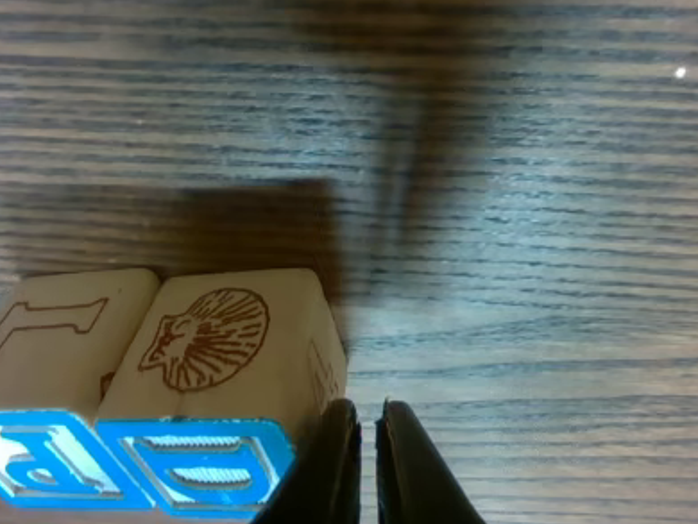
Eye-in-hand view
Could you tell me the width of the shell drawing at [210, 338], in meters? 0.02
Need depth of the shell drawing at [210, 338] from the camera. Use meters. 0.09
